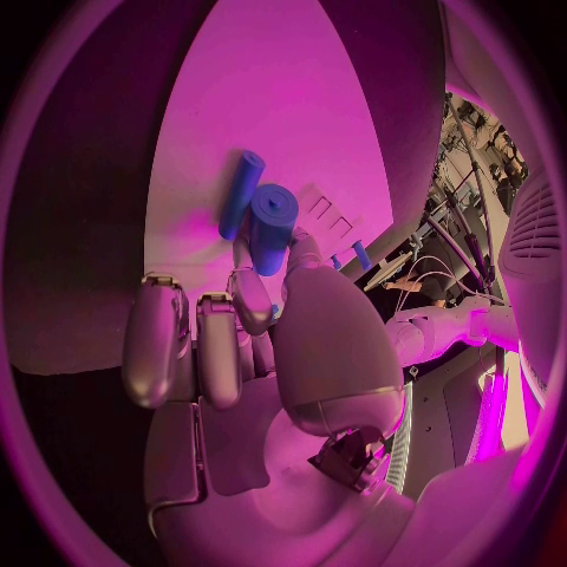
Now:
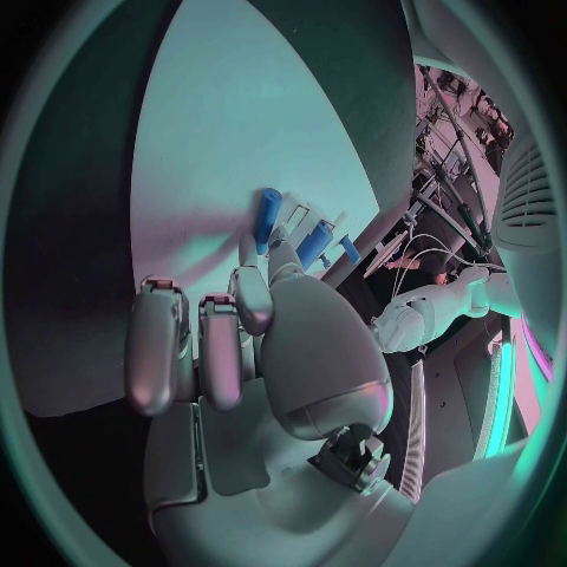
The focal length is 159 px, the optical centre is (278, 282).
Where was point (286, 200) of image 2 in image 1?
[309, 191]
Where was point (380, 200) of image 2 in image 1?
[395, 212]
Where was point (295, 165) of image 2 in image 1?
[327, 158]
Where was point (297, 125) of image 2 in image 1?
[336, 119]
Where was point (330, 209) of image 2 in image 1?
[348, 210]
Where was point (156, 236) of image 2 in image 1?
[179, 195]
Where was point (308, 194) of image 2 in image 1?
[333, 189]
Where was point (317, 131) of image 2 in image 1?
[352, 130]
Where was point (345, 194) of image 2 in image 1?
[365, 198]
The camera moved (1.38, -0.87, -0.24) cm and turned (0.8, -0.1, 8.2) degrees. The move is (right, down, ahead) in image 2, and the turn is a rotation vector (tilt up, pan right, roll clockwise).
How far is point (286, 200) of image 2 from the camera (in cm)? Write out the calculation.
In image 1: (309, 191)
Lens distortion: too large to triangulate
Depth by eye ≈ 12.9 cm
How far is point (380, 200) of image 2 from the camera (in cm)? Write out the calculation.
In image 1: (395, 212)
Lens distortion: too large to triangulate
Depth by eye ≈ 25.7 cm
